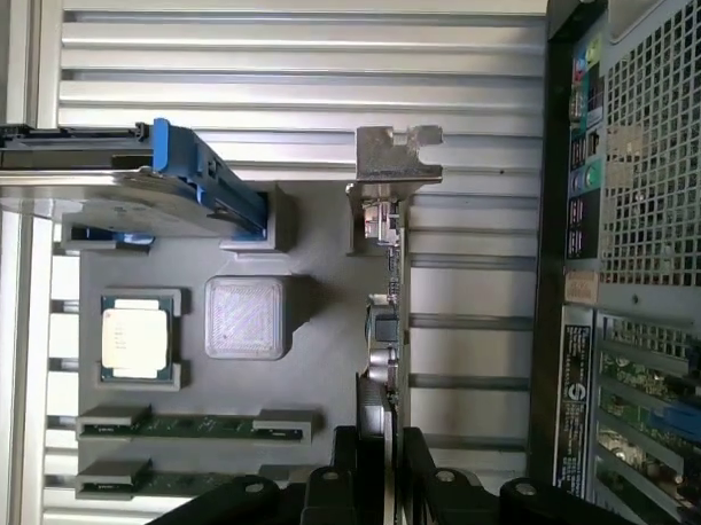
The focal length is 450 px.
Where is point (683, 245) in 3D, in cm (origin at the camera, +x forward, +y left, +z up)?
(17.1, -12.6, 0.6)

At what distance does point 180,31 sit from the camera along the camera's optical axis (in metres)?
0.303

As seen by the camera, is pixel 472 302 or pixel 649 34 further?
pixel 472 302

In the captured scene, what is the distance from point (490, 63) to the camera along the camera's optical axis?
29.1 centimetres

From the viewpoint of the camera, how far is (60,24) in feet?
1.010

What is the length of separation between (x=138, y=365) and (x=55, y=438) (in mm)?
92

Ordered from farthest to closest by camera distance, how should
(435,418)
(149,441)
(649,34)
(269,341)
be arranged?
(435,418) → (149,441) → (649,34) → (269,341)

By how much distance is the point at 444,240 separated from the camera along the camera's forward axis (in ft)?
0.950

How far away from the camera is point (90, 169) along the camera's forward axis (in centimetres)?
14.1

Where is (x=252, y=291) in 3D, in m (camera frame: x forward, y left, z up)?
(0.147, 0.032, -0.010)

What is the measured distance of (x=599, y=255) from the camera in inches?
9.03

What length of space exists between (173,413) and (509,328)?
22.2 cm

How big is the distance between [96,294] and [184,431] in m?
0.107

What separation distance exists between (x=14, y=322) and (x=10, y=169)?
209 millimetres

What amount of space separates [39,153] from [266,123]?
0.564ft

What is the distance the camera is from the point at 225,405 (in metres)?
0.286

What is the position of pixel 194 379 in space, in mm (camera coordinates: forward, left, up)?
(286, 100, -75)

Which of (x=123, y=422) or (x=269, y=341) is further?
(x=123, y=422)

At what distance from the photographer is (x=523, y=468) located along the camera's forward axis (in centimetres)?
28.2

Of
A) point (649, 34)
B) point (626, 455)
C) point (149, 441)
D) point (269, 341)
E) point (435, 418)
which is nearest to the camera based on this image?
point (269, 341)

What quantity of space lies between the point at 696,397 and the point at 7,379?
1.255 feet

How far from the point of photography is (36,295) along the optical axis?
0.983ft

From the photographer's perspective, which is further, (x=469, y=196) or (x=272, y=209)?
(x=469, y=196)
